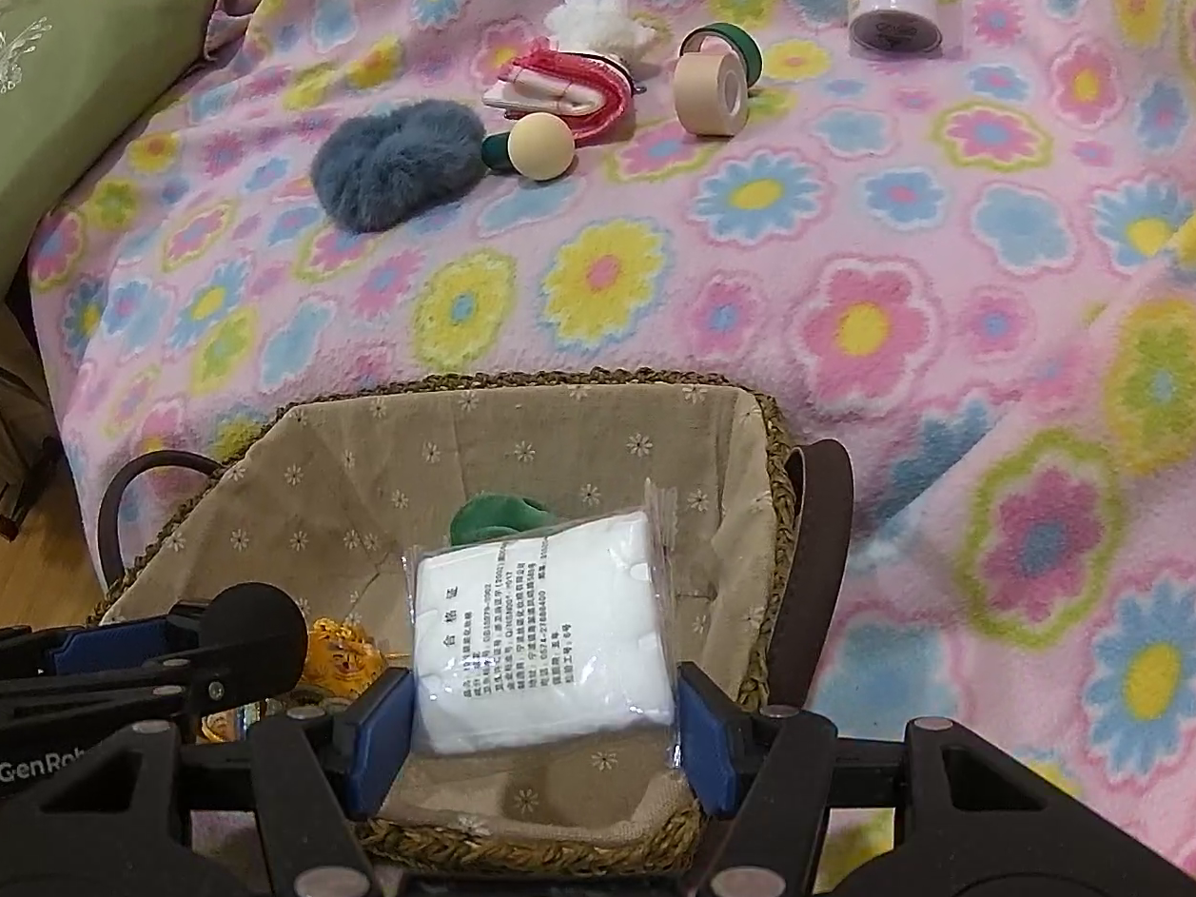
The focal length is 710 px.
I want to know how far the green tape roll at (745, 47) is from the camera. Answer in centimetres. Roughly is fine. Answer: 33 centimetres
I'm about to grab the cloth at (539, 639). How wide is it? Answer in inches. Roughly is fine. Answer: 2 inches
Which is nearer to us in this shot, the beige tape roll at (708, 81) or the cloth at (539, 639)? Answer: The cloth
